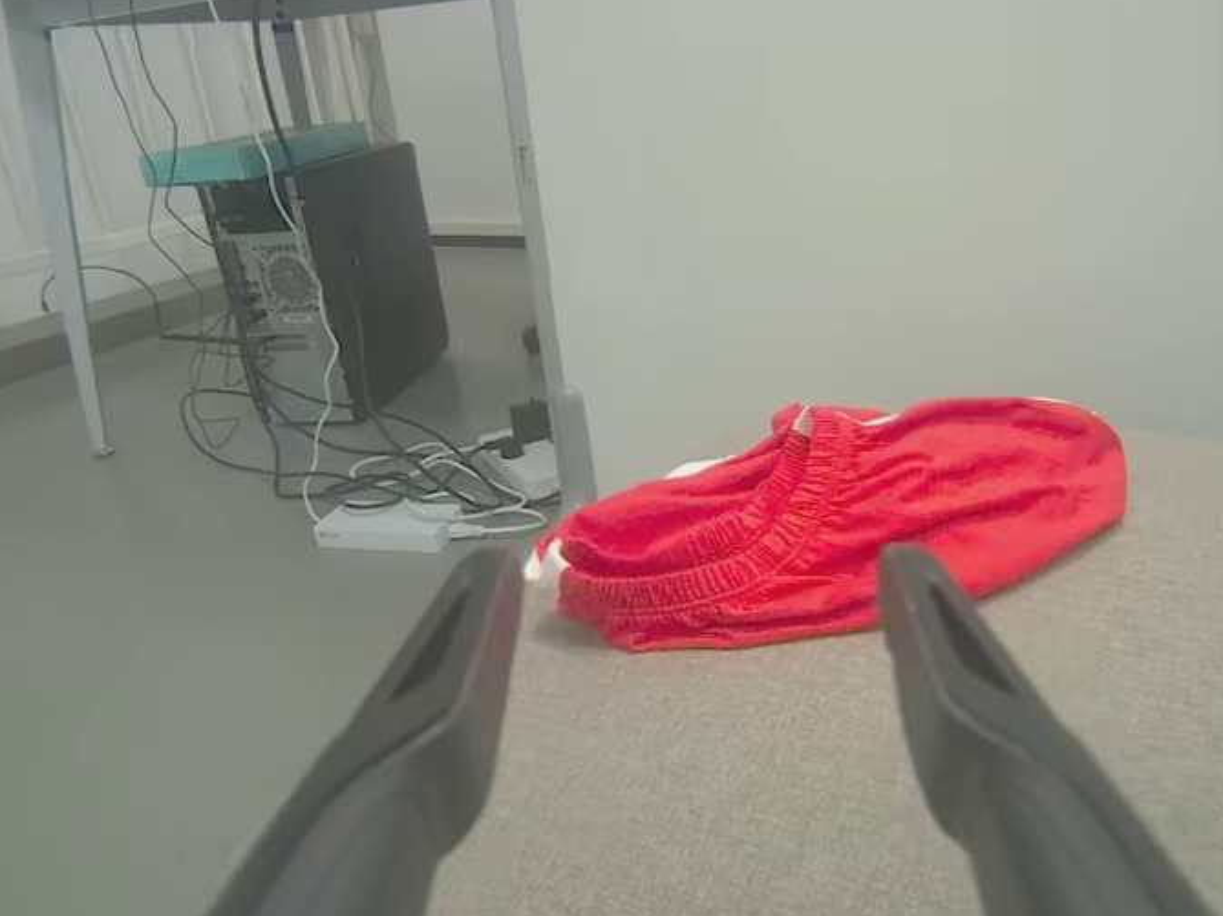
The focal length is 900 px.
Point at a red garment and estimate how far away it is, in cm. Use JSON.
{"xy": [719, 558], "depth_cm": 36.9}
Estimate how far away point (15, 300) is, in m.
2.254
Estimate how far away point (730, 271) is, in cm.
90.5
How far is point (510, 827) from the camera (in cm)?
28.5
